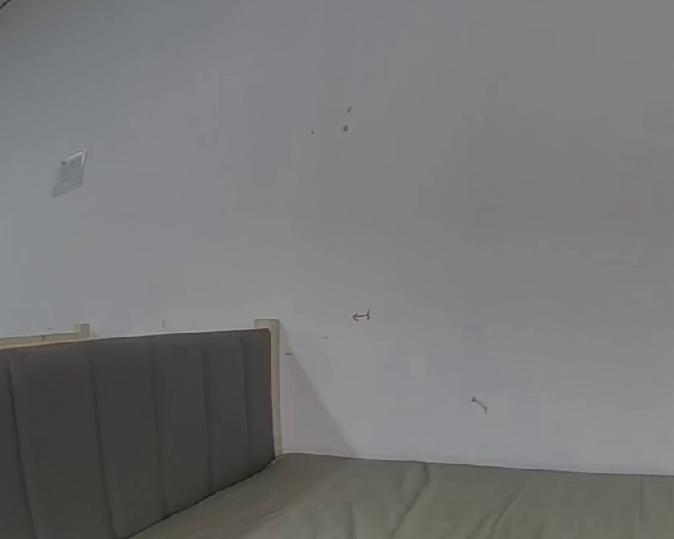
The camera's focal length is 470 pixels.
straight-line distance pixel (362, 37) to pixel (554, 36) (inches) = 22.5
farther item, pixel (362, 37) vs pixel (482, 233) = pixel (362, 37)
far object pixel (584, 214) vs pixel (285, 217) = pixel (285, 217)
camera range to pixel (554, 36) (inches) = 46.5
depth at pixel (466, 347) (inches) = 45.9
